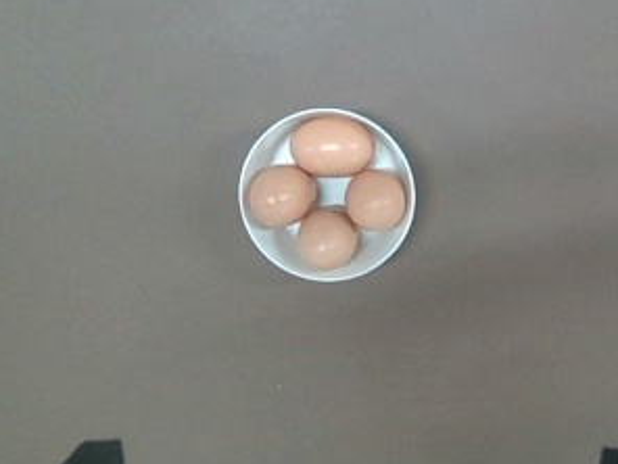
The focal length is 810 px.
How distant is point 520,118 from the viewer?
0.56 metres

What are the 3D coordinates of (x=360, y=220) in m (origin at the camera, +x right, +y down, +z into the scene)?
(0.036, -0.008, 0.549)

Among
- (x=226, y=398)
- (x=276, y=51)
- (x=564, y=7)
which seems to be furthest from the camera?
(x=226, y=398)

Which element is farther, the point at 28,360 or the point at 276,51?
the point at 28,360

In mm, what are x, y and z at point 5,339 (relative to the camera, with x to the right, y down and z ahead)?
(-228, 80, 661)

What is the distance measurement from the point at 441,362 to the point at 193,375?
191 millimetres

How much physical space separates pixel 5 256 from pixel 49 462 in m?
0.17

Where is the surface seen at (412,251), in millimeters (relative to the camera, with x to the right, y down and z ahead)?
(78, 14, 599)

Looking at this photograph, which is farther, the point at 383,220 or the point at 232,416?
the point at 232,416

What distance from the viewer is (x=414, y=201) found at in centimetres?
55.2

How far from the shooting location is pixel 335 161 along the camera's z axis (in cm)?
55.0

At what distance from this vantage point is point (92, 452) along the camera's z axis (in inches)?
5.91

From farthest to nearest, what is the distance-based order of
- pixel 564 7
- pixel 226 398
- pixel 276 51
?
pixel 226 398, pixel 276 51, pixel 564 7

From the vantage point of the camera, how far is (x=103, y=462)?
0.15 m

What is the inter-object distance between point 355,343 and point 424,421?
0.267 ft

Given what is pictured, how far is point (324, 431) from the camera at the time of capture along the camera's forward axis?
64.3 centimetres

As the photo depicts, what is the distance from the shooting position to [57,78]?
0.60m

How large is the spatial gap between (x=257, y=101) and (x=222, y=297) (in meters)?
0.15

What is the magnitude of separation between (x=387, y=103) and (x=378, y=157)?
0.04 meters

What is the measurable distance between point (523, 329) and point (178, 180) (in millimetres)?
279

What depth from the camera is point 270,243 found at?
0.57m

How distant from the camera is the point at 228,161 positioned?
60.2 cm
